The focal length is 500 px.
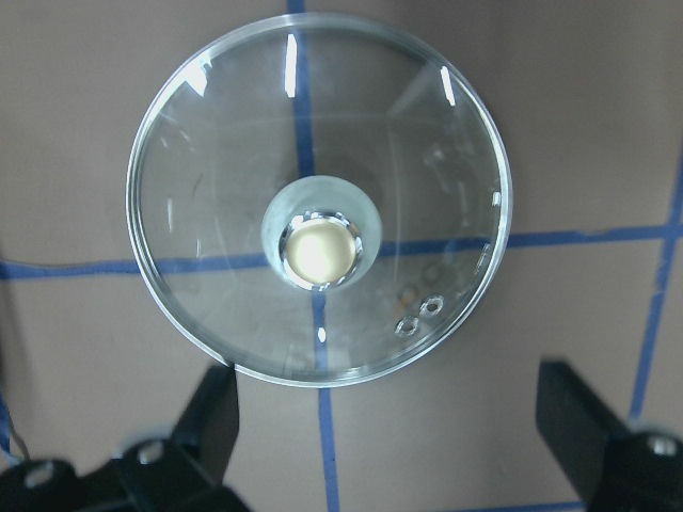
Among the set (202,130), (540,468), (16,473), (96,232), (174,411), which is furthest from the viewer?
(540,468)

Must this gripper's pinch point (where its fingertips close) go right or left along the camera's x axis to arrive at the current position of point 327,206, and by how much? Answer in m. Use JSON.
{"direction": "left", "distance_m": 0.024}

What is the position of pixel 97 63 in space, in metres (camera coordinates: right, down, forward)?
(-0.144, -0.109, 0.283)

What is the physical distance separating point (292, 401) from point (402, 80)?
23.6 centimetres

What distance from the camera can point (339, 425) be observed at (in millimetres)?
378

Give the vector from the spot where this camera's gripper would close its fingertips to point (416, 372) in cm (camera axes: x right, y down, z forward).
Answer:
(3.7, 4.8, 20.5)

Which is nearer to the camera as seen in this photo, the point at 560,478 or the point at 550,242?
the point at 550,242

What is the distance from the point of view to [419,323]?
34.8 centimetres

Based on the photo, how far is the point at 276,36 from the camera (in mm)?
281

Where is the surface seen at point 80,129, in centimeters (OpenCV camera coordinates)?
(-16.0, -7.4, 29.5)

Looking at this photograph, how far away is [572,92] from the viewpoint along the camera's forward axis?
30.0cm

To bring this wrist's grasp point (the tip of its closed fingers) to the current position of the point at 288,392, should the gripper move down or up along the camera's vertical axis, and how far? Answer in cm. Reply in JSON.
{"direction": "down", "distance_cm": 6.2}

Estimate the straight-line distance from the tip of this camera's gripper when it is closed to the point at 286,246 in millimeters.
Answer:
120

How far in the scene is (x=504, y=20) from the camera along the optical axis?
0.28m

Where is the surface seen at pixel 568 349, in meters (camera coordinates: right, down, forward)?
(0.158, 0.069, 0.362)

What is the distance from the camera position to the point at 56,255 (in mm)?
322

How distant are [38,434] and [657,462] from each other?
41.1cm

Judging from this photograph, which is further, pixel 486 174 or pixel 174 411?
pixel 174 411

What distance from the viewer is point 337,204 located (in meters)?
0.27

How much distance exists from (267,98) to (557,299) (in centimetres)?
23.5

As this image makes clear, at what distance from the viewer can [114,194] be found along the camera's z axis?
0.31 m

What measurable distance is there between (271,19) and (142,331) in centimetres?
21.9

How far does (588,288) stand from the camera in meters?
0.35

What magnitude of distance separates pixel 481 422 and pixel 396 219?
0.18m

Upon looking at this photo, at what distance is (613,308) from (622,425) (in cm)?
27.3

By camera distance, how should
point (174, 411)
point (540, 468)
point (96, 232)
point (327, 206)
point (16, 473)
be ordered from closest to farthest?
point (16, 473), point (327, 206), point (96, 232), point (174, 411), point (540, 468)

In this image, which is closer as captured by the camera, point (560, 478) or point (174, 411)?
point (174, 411)
